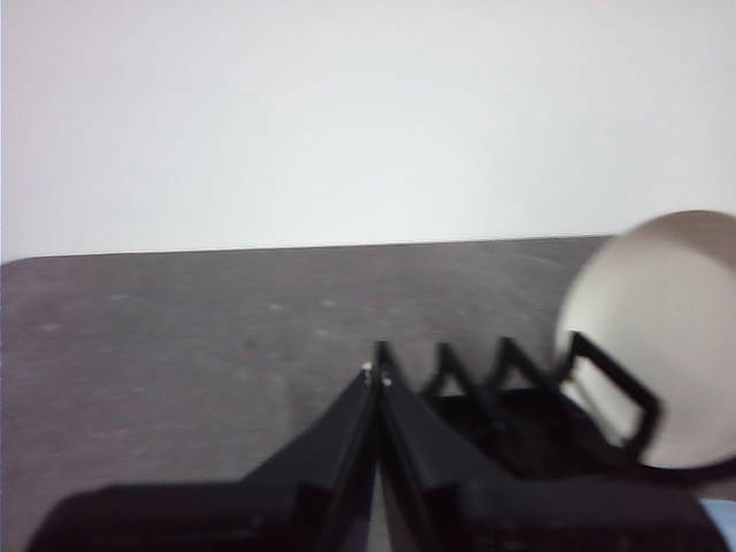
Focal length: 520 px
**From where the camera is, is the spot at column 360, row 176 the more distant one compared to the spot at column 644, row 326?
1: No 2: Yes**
2

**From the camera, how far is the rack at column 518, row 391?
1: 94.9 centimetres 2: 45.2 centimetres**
2

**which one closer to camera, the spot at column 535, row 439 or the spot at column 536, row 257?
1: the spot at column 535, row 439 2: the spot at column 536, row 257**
1

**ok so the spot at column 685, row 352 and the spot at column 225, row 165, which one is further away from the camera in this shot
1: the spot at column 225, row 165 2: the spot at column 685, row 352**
1

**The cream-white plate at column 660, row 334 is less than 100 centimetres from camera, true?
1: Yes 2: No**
1

